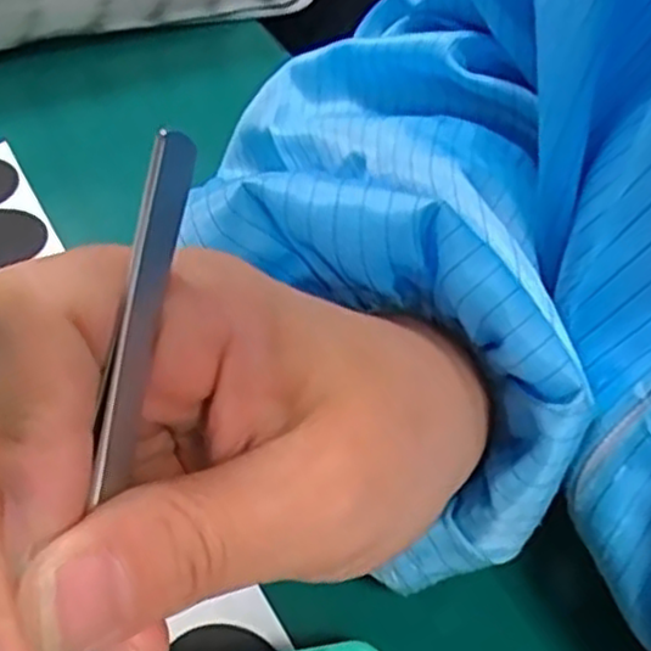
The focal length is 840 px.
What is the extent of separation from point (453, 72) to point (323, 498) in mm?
174

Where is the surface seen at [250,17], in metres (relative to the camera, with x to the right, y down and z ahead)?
(-0.045, -0.179, 0.496)

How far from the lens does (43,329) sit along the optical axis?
0.366 feet

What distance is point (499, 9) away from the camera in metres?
0.257

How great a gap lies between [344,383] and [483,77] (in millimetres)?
153

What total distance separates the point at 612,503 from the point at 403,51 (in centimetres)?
16.0

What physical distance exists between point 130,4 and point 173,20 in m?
0.032

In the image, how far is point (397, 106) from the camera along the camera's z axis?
28.7 centimetres

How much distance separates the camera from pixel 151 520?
120 millimetres

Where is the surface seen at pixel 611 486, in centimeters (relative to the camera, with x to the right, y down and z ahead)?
(5.5, 3.2, 17.1)

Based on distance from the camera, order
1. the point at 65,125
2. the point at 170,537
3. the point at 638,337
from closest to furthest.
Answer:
the point at 170,537
the point at 638,337
the point at 65,125

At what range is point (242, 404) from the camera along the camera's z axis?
0.460 feet

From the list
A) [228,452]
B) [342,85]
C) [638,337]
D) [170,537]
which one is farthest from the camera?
[342,85]

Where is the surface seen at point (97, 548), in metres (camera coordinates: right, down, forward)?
(-0.032, 0.031, 0.114)

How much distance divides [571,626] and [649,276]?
89mm

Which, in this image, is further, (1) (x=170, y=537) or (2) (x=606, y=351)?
(2) (x=606, y=351)

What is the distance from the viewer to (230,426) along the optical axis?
5.55 inches

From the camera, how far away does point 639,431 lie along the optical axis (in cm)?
16.3

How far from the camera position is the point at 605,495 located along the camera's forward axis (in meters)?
0.173

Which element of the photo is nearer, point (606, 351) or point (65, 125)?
point (606, 351)

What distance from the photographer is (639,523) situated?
173 mm

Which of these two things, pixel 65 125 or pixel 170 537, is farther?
pixel 65 125

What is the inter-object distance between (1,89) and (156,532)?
332mm
